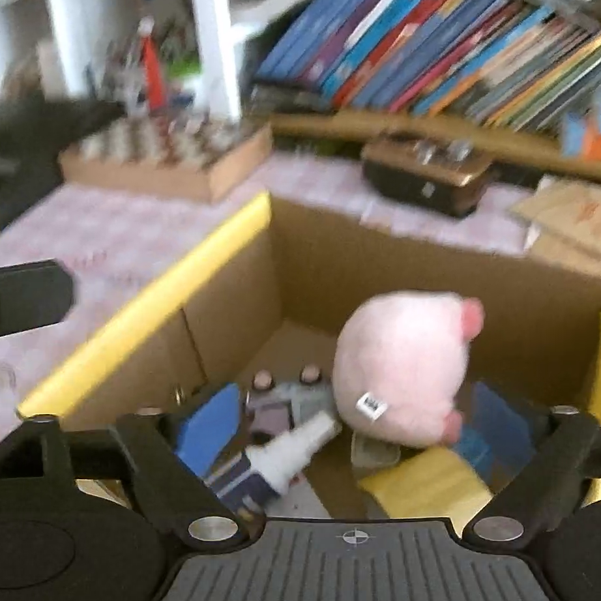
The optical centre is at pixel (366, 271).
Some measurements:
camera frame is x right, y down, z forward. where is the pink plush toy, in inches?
[0.8, 1.7, 9.1]

